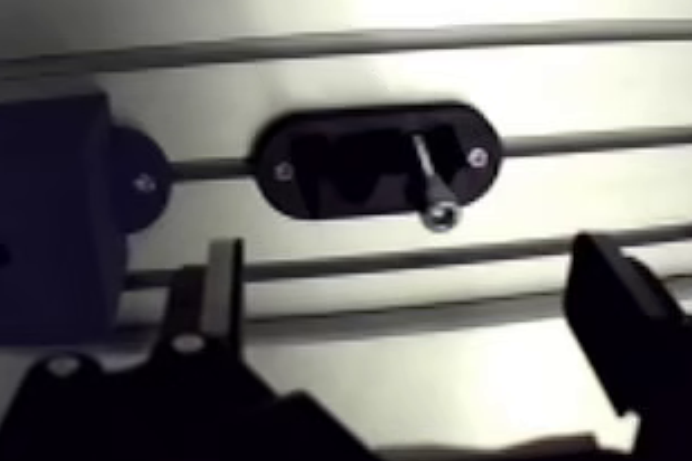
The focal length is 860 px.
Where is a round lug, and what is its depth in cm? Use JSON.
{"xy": [137, 173], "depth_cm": 35.2}
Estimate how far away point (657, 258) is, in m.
0.385
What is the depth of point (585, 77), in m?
0.352
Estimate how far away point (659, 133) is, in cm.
36.8
